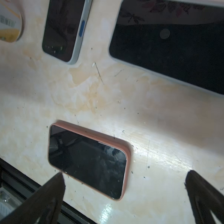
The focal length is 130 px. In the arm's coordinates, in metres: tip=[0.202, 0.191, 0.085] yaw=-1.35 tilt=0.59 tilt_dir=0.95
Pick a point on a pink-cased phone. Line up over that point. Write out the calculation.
Pink-cased phone: at (87, 158)
Going straight down, the gripper lands at: (147, 145)
Offset right in the image ≈ -0.091 m
Offset up in the image ≈ -0.029 m
Image right, in the arm's axes = (cos(yaw), sin(yaw)) = (cos(-1.35), sin(-1.35)) = (0.219, -0.976)
Image up, in the arm's axes = (-sin(yaw), cos(yaw)) = (0.976, 0.219)
Move = offset right × image right + offset up × image up = -0.091 × (0.219, -0.976) + (-0.029) × (0.976, 0.219) = (-0.048, 0.082) m
New position = tip + move = (0.202, 0.191) + (-0.048, 0.082) = (0.154, 0.273) m
Length of the move = √((-0.048)² + 0.082²) = 0.095 m
Already lined up (within 0.02 m)? 0.095 ≥ 0.02, so no
